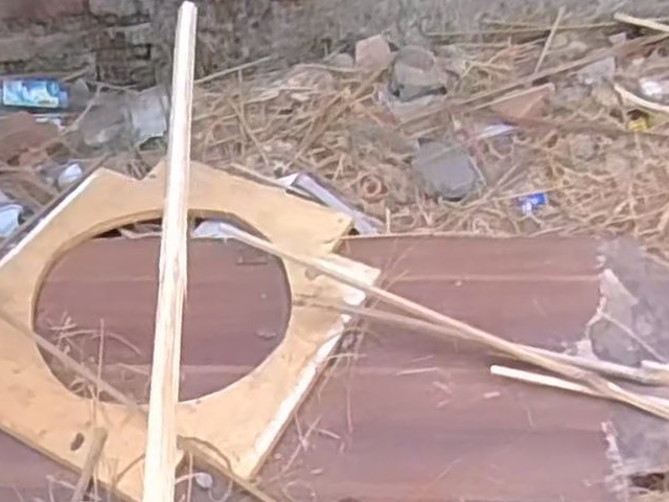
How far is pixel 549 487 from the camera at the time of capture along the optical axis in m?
0.88

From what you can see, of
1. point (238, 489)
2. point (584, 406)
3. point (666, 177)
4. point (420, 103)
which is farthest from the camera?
point (420, 103)

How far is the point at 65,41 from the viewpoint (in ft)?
4.41

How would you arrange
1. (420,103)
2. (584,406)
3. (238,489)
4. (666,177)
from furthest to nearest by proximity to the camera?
(420,103)
(666,177)
(584,406)
(238,489)

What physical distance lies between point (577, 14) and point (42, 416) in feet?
3.82

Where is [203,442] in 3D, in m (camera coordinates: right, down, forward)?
(-0.142, 0.208, 0.867)

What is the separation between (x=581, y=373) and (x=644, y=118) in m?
0.57

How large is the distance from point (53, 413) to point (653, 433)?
0.66 metres

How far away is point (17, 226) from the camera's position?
1153mm

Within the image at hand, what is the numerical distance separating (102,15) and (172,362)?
3.488 ft

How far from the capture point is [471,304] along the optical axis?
1059 mm

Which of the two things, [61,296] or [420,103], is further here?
[420,103]

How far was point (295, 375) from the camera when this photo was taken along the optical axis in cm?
94.7

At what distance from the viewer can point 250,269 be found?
1.08 metres

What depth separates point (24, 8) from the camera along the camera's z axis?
130.1 cm

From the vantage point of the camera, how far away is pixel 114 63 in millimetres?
1377

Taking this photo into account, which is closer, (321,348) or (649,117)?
(321,348)

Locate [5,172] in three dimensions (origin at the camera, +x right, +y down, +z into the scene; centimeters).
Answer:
(-51.9, -12.6, 124.0)

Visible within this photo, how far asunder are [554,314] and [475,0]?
26.17 inches

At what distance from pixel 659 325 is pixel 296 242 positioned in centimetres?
43.6

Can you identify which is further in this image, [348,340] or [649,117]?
[649,117]

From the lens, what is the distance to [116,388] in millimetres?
928

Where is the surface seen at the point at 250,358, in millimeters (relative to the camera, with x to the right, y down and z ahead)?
(-102, 128, 968)
